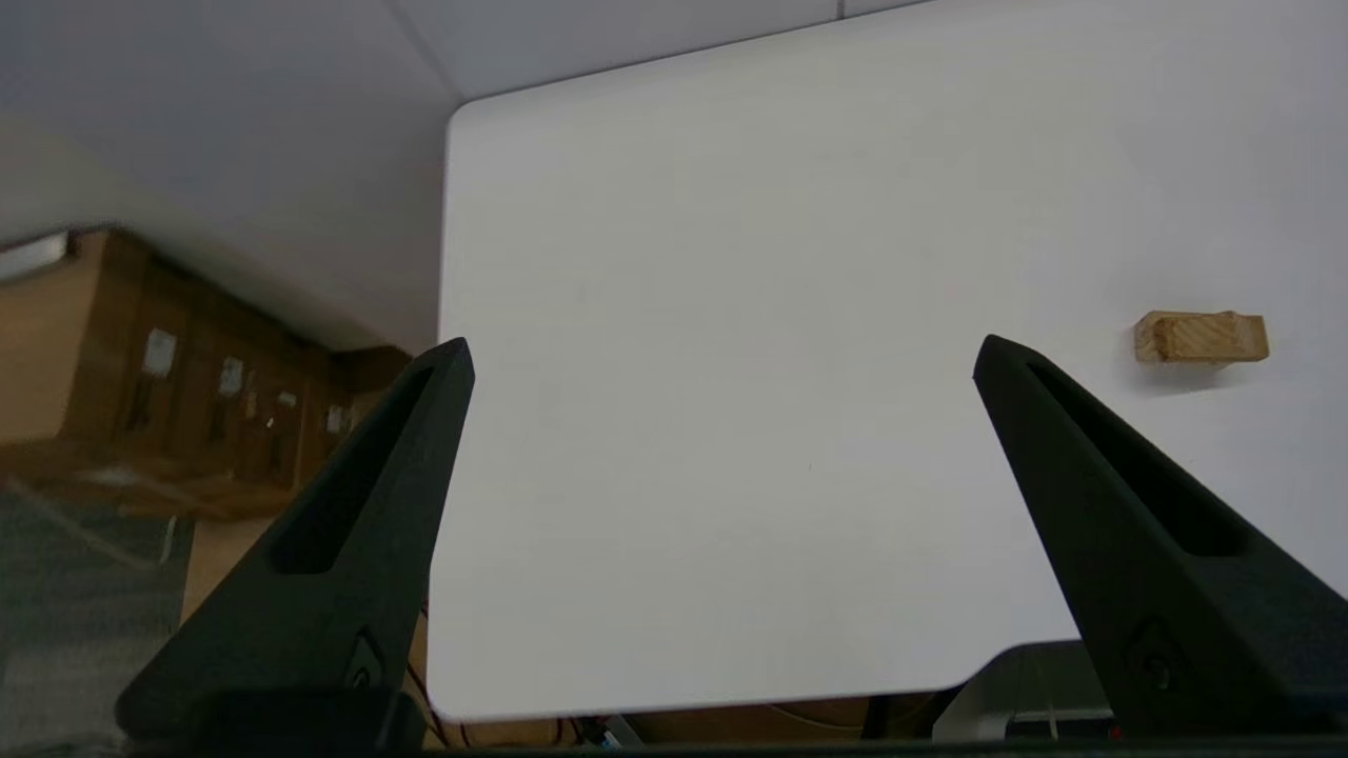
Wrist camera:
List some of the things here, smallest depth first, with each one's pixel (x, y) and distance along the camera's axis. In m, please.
wooden block: [1161, 336], 0.476 m
brown cardboard box: [67, 337], 0.908 m
brown cardboard box: [162, 324], 1.022 m
brown cardboard box: [220, 360], 1.128 m
brown cardboard box: [273, 414], 1.242 m
brown cardboard box: [326, 416], 1.401 m
brown cardboard box: [364, 376], 1.496 m

